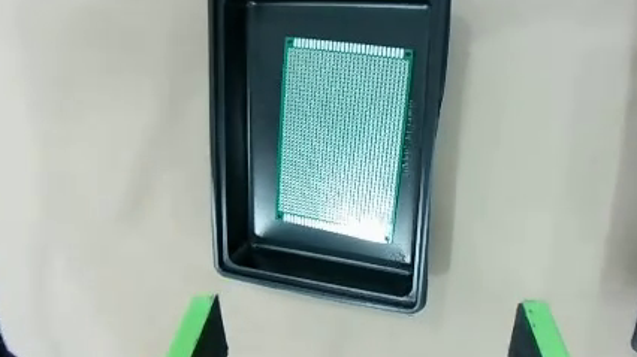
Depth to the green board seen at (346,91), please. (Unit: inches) ~12.5 in
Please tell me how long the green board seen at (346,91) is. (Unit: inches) ~4.7 in
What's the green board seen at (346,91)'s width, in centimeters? ~7.8 cm
